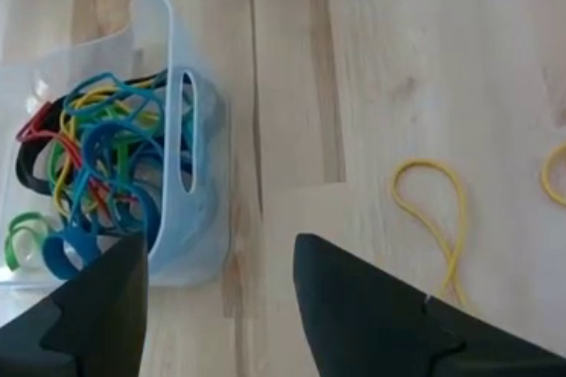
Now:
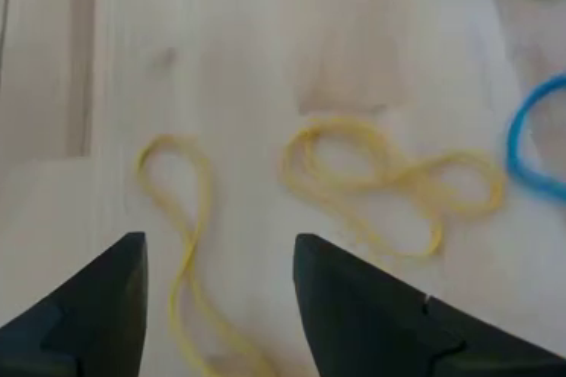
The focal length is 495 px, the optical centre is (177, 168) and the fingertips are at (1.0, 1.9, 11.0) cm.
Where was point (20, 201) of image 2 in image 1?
[290, 222]
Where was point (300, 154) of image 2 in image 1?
[563, 167]
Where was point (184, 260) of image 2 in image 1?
[447, 272]
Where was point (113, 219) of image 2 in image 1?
[373, 237]
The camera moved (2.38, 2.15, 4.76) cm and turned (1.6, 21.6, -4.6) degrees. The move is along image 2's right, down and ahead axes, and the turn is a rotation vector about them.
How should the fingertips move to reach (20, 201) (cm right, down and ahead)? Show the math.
Same point in image 1: (290, 222)
Lens distortion: small
Corrected for the turn = (290, 222) rotated by (-1.6, -21.6, 4.6) degrees = (96, 237)
Shift in x = 96 - 20 = 76 px
Pixels from centre = 96 - 177 = -81 px
Depth = (focal length * move right - pixels from centre * move ahead) / shift = (495 * 2.38 - (-81) * 4.76) / 76 = (1178.1 - (-385.56)) / 76 = 1563.66 / 76 = 20.6 cm
Right of the camera = (x - centre x) * depth / focal length = (20 - 177) * 20.6 / 495 = -6.5 cm
Down from the camera = (y - centre y) * depth / focal length = (201 - 168) * 20.6 / 495 = 1.4 cm
From the fingertips = (right, down, depth) - fingertips = (-6.5, 1.4, 20.6) - (1.0, 1.9, 11.0) = (-7.5, -0.5, 9.6) cm
Between the fingers? no
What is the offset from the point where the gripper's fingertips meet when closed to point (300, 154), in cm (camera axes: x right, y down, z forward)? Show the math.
Same point in image 1: (563, 167)
Lens distortion: small
Corrected for the turn = (563, 167) rotated by (-1.6, -21.6, 4.6) degrees = (321, 199)
Shift in y = 199 - 154 = 45 px
Pixels from centre = 199 - 168 = 31 px
Depth = (focal length * move down - pixels from centre * move ahead) / shift = (495 * 2.15 - 31 * 4.76) / 45 = (1064.25 - 147.56) / 45 = 916.69 / 45 = 20.4 cm
Right of the camera = (x - centre x) * depth / focal length = (300 - 177) * 20.4 / 495 = 5.1 cm
Down from the camera = (y - centre y) * depth / focal length = (154 - 168) * 20.4 / 495 = -0.6 cm
From the fingertips = (right, down, depth) - fingertips = (5.1, -0.6, 20.4) - (1.0, 1.9, 11.0) = (4.1, -2.5, 9.4) cm
Between the fingers? no
